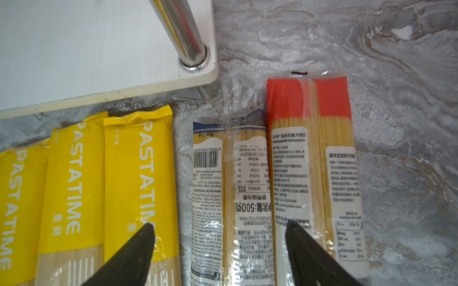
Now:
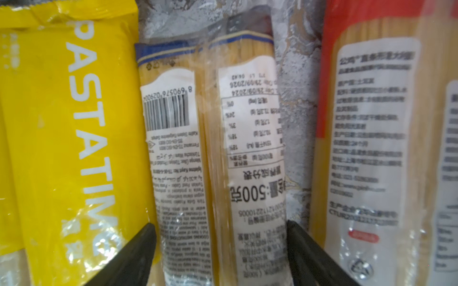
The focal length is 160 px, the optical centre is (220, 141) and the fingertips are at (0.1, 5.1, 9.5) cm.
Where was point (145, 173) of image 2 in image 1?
[172, 198]
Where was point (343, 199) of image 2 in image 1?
[281, 213]
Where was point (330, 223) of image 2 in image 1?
[277, 229]
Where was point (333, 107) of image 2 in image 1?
[272, 160]
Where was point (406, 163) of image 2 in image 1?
[310, 191]
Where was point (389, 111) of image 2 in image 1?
[297, 162]
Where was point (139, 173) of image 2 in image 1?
[168, 198]
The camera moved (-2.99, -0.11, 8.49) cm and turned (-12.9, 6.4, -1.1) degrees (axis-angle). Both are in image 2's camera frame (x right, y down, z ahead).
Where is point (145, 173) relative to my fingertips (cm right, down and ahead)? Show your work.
Match in image 1: (172, 198)
Lens distortion: small, but non-square pixels can throw off triangulation
Depth by eye ≈ 10.5 cm
Right of the camera = (x - centre x) × depth / focal length = (145 - 220) × 10.5 / 160 = -4.9 cm
Down from the camera = (y - centre y) × depth / focal length = (173 - 141) × 10.5 / 160 = 2.1 cm
From the fingertips = (right, down, depth) - fingertips = (-4.9, 2.1, 10.5) - (0.1, 5.1, 9.5) = (-5.0, -3.0, 1.0) cm
Between the fingers? no
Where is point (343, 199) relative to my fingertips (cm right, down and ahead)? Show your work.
Match in image 1: (281, 213)
Lens distortion: small
Corrected for the turn = (281, 213) rotated by (12.9, -6.4, 1.1) degrees = (257, 172)
Parallax in x = 257 - 343 = -86 px
Pixels from centre = 257 - 220 = 37 px
Depth = (focal length × move right - pixels from centre × move ahead) / parallax = (160 × (-2.99) - 37 × 8.49) / (-86) = (-478.4 - 314.13) / (-86) = -792.53 / (-86) = 9.2 cm
Right of the camera = (x - centre x) × depth / focal length = (343 - 220) × 9.2 / 160 = 7.1 cm
Down from the camera = (y - centre y) × depth / focal length = (199 - 141) × 9.2 / 160 = 3.3 cm
From the fingertips = (right, down, depth) - fingertips = (7.1, 3.3, 9.2) - (0.1, 5.1, 9.5) = (7.0, -1.8, -0.3) cm
Between the fingers? no
